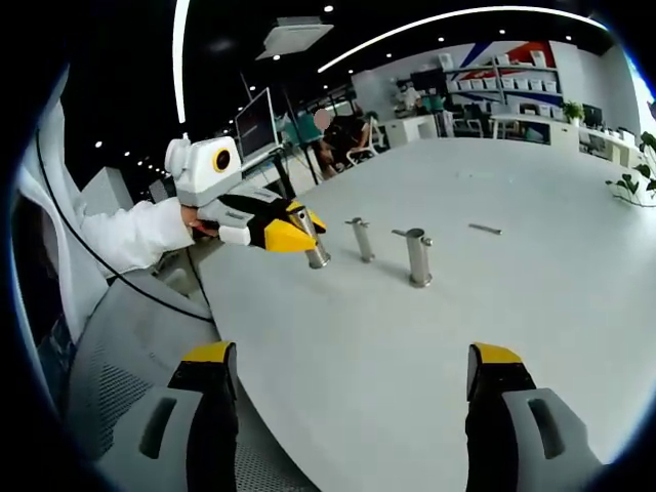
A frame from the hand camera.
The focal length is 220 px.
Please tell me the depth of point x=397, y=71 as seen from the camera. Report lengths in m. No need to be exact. 3.68
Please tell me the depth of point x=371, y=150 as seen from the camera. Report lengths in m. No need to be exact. 2.19
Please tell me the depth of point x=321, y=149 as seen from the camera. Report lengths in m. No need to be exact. 2.23
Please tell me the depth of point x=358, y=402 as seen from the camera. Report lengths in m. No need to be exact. 0.14
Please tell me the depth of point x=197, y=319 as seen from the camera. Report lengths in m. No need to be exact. 0.28
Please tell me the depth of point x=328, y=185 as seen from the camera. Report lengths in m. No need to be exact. 0.69
